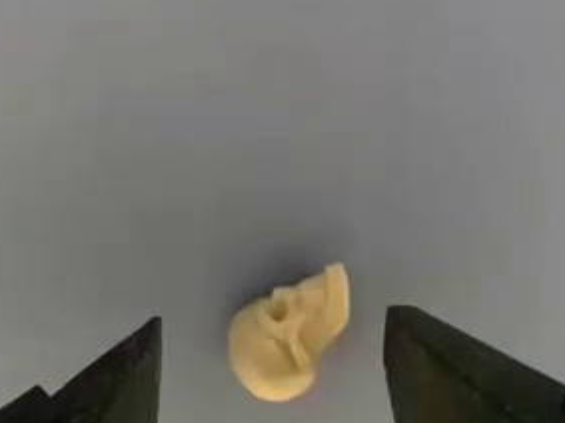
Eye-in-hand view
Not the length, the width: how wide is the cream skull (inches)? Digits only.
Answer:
0.8
